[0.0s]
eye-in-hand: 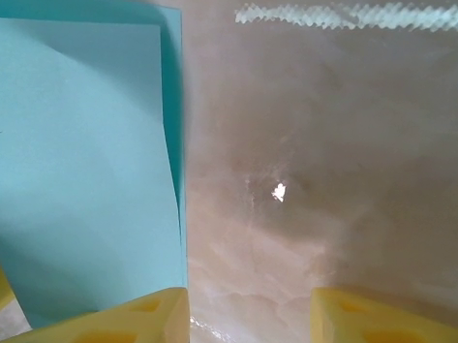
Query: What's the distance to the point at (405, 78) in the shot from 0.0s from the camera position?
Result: approximately 65 mm
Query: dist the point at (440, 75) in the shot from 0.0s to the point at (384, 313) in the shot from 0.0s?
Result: approximately 46 mm
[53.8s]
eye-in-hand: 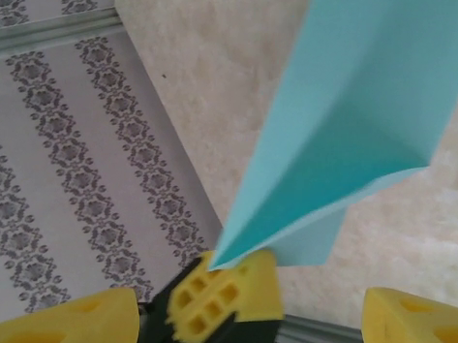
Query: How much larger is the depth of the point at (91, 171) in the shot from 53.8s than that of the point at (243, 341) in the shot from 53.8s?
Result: approximately 559 mm
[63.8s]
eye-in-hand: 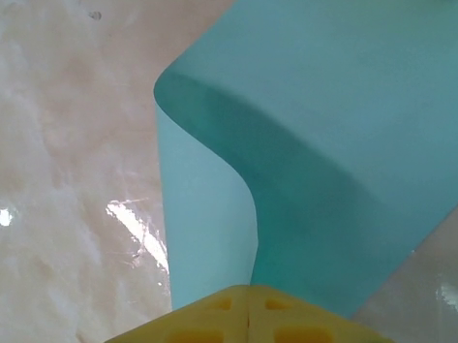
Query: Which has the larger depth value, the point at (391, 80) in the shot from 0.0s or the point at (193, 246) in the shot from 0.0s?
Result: the point at (193, 246) in the shot from 0.0s
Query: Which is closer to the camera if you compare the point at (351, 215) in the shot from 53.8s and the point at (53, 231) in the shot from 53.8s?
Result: the point at (351, 215) in the shot from 53.8s
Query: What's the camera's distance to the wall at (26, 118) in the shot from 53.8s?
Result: approximately 730 mm
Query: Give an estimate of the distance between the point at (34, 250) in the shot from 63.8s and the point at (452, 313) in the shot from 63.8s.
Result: approximately 147 mm
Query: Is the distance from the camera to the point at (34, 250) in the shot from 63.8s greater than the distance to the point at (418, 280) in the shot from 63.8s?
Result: yes
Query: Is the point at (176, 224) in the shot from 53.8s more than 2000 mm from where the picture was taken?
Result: no
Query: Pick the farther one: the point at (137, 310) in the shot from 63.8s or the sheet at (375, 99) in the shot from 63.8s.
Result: the point at (137, 310) in the shot from 63.8s
